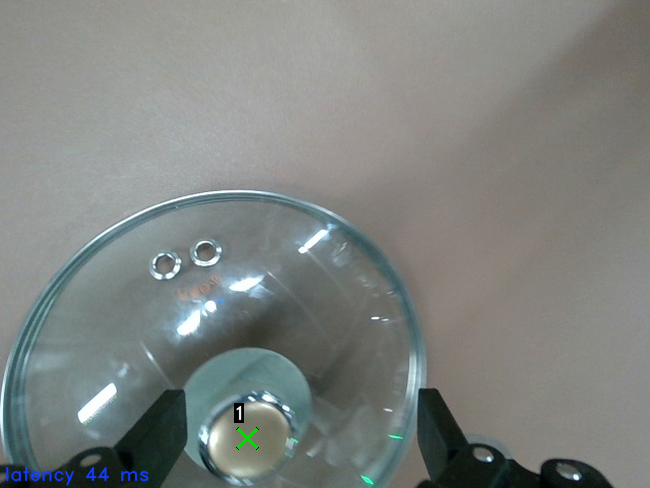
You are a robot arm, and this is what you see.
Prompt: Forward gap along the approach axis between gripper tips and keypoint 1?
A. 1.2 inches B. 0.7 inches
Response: B

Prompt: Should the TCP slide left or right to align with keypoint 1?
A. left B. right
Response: A

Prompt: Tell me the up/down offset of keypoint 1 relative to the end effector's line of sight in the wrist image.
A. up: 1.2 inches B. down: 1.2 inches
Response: B

